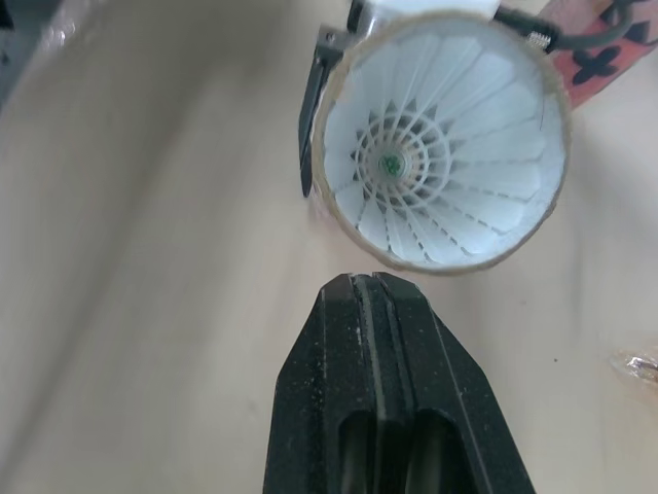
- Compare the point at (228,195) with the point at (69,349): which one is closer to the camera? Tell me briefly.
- The point at (69,349) is closer.
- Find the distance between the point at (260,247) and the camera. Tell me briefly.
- Maybe 23.6cm.
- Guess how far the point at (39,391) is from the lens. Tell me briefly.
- About 18.6cm.
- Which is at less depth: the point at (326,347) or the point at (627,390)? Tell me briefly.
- Pretty sure it's the point at (326,347).
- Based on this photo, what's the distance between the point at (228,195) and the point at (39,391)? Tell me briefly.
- It's about 13.5cm.
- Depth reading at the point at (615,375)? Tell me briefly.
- Estimated at 26.9cm.
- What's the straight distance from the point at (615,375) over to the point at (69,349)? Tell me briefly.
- About 33.0cm, straight-line.
